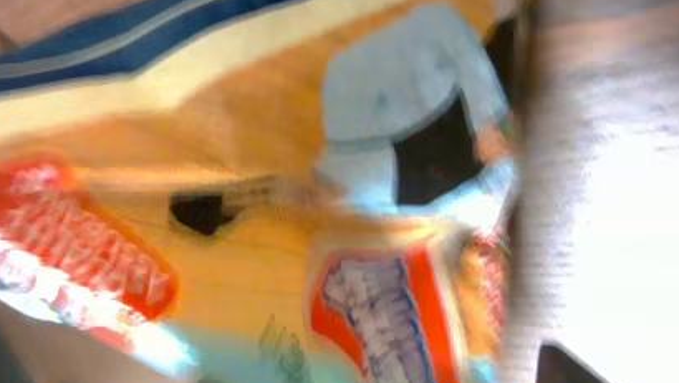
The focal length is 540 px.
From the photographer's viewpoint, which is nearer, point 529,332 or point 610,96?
point 610,96

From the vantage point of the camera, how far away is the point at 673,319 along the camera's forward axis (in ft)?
0.470

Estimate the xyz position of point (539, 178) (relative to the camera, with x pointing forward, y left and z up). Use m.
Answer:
(0.148, -0.056, 0.004)

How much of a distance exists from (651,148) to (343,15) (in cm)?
8.1

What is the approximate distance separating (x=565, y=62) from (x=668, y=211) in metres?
0.046

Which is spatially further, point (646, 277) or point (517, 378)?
point (517, 378)

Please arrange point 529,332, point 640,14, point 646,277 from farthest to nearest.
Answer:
1. point 529,332
2. point 646,277
3. point 640,14

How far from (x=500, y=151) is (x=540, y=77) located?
0.022 meters

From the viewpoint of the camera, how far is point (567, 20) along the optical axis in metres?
0.125

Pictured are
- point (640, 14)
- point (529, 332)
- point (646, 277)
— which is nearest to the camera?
point (640, 14)

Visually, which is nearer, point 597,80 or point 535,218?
point 597,80

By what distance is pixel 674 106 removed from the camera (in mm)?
119

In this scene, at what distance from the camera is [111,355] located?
16.84 inches

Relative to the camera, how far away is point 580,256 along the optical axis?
0.151 m

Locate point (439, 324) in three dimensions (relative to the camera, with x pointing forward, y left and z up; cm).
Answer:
(13.1, -2.5, -3.3)

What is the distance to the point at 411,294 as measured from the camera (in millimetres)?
128

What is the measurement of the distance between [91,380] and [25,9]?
1.146 ft

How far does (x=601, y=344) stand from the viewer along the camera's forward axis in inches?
6.32

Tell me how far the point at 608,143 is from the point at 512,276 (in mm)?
55

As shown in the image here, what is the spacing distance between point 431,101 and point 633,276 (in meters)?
0.078

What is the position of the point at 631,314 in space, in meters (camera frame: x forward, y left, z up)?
(0.150, -0.085, -0.036)

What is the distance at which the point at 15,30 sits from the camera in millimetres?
274

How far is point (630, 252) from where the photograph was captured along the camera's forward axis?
142 millimetres
